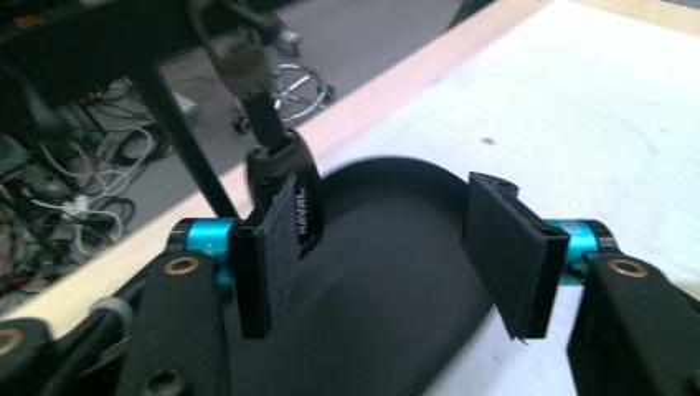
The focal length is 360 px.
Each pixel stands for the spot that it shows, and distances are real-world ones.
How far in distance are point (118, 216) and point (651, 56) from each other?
1276 mm

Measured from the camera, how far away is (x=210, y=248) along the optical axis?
81 millimetres

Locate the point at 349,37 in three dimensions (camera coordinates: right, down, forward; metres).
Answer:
(-0.005, -0.752, 1.667)

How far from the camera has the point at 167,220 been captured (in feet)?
1.045

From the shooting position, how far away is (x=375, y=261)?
0.860ft

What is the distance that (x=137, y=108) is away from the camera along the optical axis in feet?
4.652

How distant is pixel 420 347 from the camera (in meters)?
0.224

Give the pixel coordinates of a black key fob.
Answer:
(284,193)

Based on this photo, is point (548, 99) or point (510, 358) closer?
point (510, 358)

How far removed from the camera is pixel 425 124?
1.135 ft

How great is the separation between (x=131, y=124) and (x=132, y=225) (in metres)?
0.487

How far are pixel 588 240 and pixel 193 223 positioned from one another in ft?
0.299

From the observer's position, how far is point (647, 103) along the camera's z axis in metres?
0.342

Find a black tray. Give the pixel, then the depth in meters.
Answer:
(372, 289), 0.250 meters

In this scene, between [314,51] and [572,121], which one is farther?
[314,51]

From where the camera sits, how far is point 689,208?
0.885 ft

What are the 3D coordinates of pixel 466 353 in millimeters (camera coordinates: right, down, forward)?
(72, 96, 220)

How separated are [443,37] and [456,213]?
0.973 ft

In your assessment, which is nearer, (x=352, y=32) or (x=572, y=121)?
(x=572, y=121)
